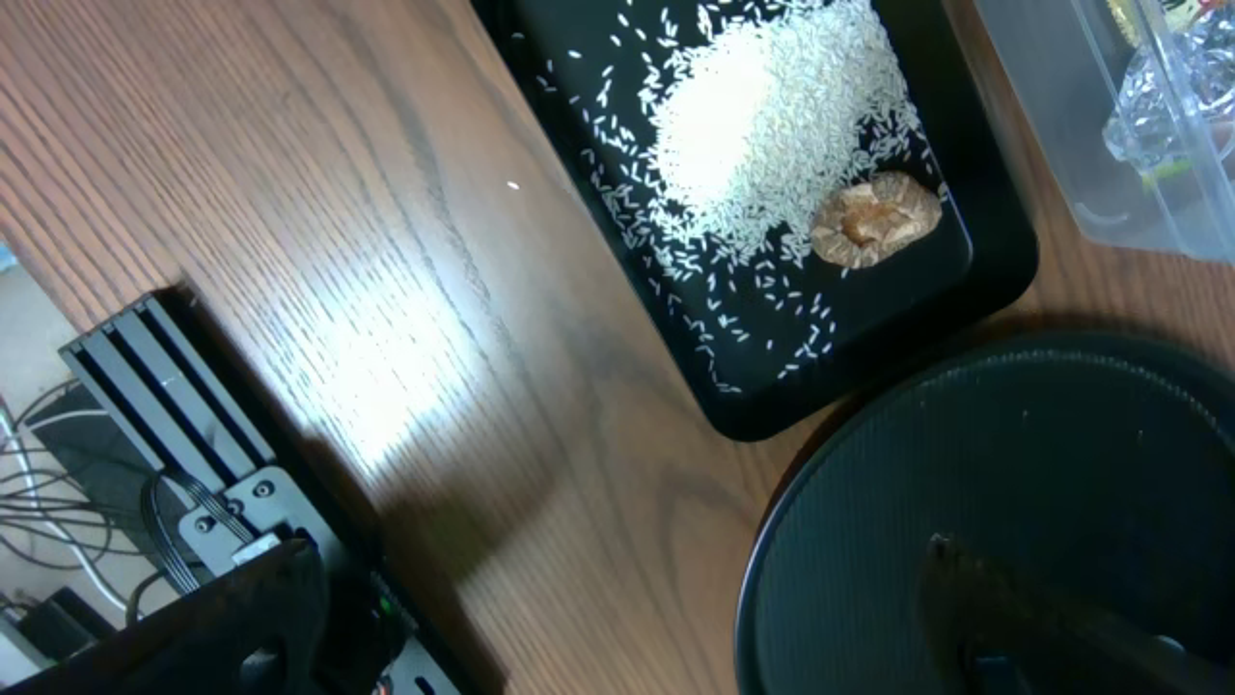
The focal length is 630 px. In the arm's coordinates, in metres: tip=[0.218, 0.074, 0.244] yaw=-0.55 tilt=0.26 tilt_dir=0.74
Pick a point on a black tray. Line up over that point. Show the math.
Black tray: pixel (958, 277)
Spot straight below the gripper: (584, 315)
Offset right in the image ≈ 0.208 m
Offset up in the image ≈ 0.023 m
Image right, in the arm's axes = (cos(yaw), sin(yaw)) = (cos(-0.55), sin(-0.55)) = (0.853, -0.523)
Image up, in the arm's axes = (-sin(yaw), cos(yaw)) = (0.523, 0.853)
Move = offset right · image right + offset up · image up = 0.208 · (0.853, -0.523) + 0.023 · (0.523, 0.853) = (0.189, -0.089) m
New position = tip + move = (0.218, 0.074) + (0.189, -0.089) = (0.407, -0.015) m
Distance to move = √(0.189² + (-0.089)²) = 0.209 m
Lined up before moving (within 0.02 m)? 0.209 ≥ 0.02, so no
